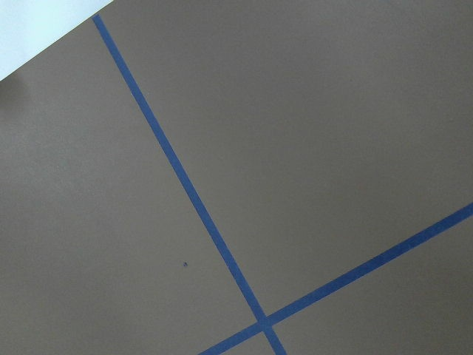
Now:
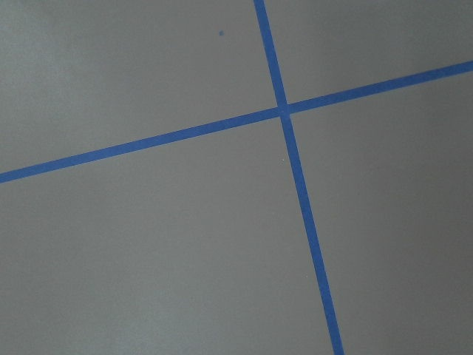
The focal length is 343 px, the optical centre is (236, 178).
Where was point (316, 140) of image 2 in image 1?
[305, 346]
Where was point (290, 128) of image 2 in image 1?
[276, 340]
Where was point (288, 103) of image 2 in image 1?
[267, 315]
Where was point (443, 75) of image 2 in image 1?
[408, 247]
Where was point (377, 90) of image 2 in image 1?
[348, 280]
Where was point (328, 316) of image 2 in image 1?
out of view
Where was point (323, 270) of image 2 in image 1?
out of view
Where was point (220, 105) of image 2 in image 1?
[203, 333]
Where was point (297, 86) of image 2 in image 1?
[270, 297]
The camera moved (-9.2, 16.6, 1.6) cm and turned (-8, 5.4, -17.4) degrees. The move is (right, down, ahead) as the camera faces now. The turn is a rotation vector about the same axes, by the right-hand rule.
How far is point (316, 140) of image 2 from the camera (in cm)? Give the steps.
In image 1: (305, 346)
Lens distortion: small
Corrected for the turn = (305, 346) rotated by (8, -5.4, 17.4) degrees = (227, 297)
Disparity in y = 297 - 140 = 157 px
Pixels from centre = 297 - 178 = 119 px
Depth = (focal length * move down - pixels from centre * move ahead) / disparity = (343 * 16.6 - 119 * 1.6) / 157 = (5693.8 - 190.4) / 157 = 5503.4 / 157 = 35.1 cm
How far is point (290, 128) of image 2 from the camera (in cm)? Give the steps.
In image 1: (276, 340)
Lens distortion: small
Corrected for the turn = (276, 340) rotated by (8, -5.4, 17.4) degrees = (202, 285)
Disparity in y = 285 - 128 = 157 px
Pixels from centre = 285 - 178 = 107 px
Depth = (focal length * move down - pixels from centre * move ahead) / disparity = (343 * 16.6 - 107 * 1.6) / 157 = (5693.8 - 171.2) / 157 = 5522.6 / 157 = 35.2 cm
